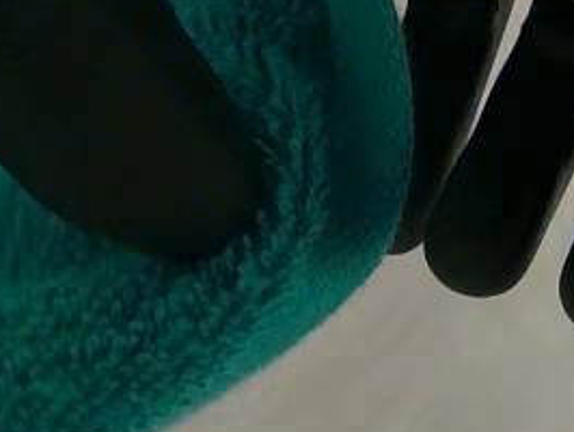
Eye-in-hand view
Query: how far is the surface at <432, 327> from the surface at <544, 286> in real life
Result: roughly 7.6 cm
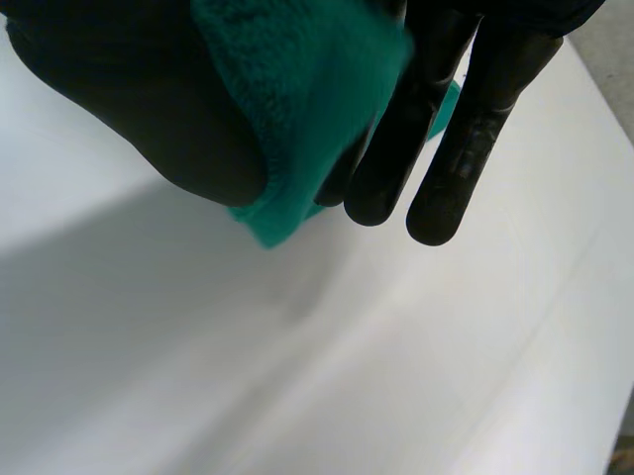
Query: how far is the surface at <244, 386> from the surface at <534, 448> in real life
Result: roughly 23.2 cm
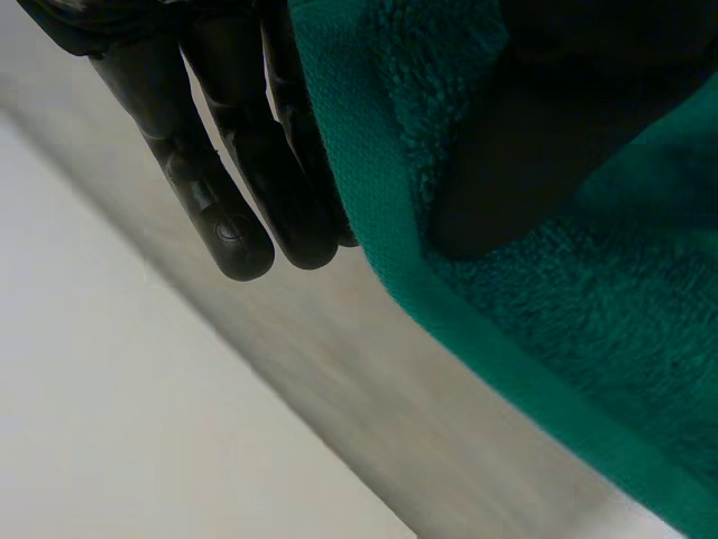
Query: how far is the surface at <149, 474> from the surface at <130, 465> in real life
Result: roughly 2.3 cm
